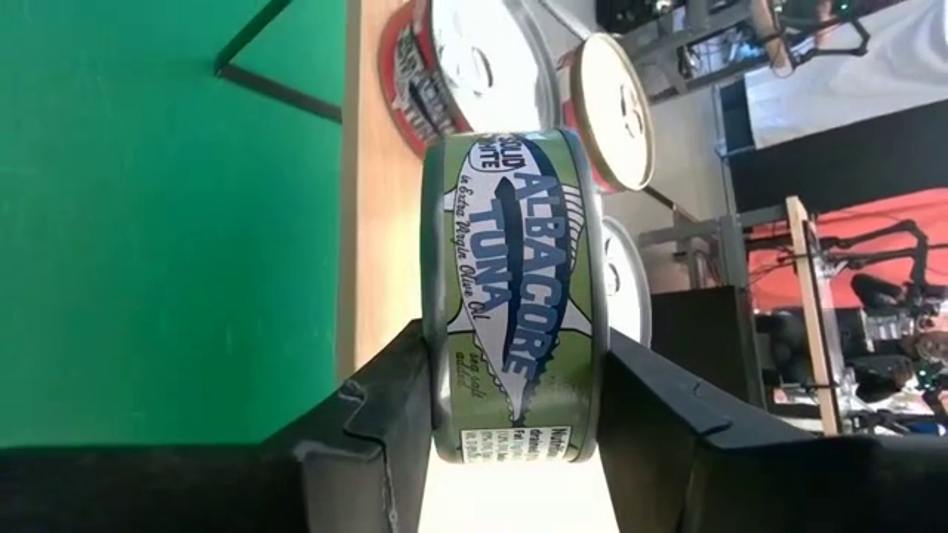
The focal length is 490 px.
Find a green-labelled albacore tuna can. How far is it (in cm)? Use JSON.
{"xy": [511, 227], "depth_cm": 9.0}
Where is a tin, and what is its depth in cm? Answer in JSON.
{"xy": [627, 280], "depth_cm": 26.4}
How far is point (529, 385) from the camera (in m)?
0.090
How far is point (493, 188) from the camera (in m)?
0.093
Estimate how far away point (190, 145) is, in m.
0.275
